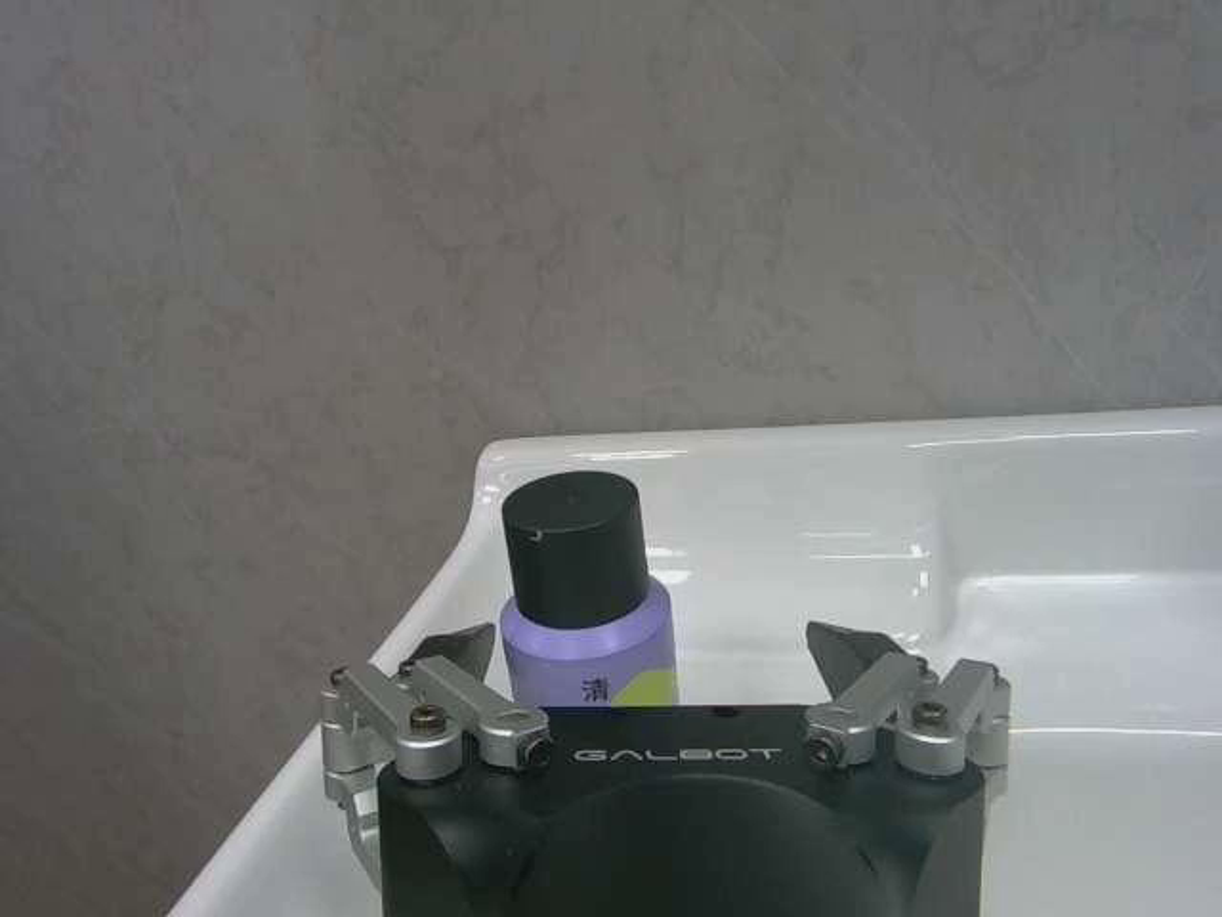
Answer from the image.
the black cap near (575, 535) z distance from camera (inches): 7
